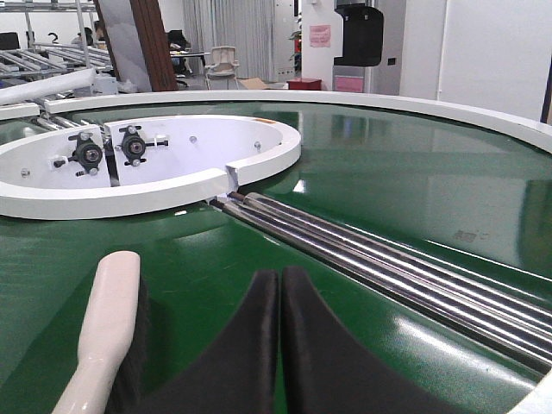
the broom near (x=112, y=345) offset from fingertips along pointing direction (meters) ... 0.130
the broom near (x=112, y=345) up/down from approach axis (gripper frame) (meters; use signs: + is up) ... -0.127
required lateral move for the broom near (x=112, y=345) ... left
